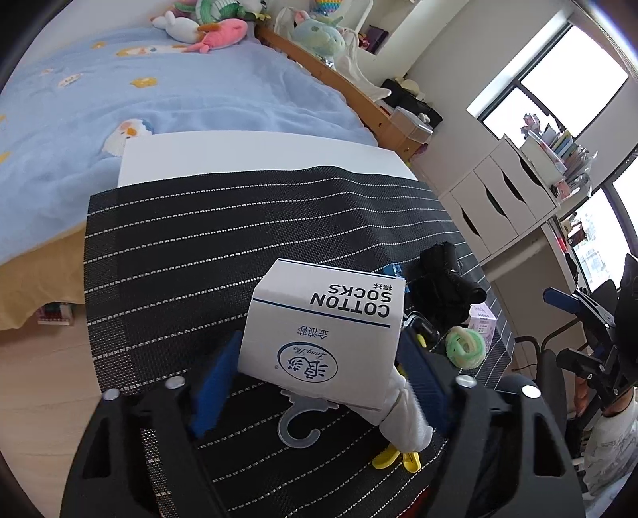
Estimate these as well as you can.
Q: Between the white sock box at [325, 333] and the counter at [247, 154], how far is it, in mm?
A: 188 mm
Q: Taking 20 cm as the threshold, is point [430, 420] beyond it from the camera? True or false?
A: false
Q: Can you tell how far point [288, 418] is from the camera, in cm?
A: 12 cm
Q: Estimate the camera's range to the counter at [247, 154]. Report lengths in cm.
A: 21 cm
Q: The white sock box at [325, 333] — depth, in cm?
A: 10 cm
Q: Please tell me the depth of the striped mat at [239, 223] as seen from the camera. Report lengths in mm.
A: 164 mm
